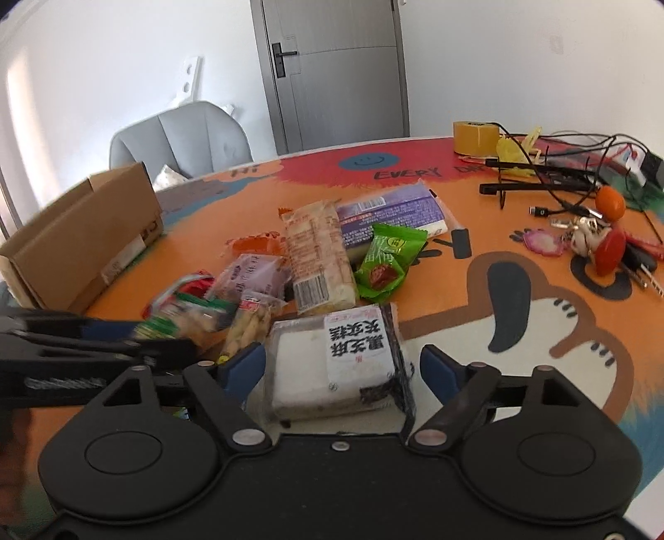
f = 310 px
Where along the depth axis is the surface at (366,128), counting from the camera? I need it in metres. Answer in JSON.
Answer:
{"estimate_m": 1.885}
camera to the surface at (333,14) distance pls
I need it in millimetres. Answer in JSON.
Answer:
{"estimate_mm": 1389}
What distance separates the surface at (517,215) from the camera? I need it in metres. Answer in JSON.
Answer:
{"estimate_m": 0.286}
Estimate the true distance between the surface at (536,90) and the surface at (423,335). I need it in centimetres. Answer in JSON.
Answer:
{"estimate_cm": 89.9}
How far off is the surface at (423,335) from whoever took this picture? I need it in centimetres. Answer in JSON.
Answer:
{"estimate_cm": 18.6}
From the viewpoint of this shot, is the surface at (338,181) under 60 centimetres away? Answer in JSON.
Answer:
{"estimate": true}
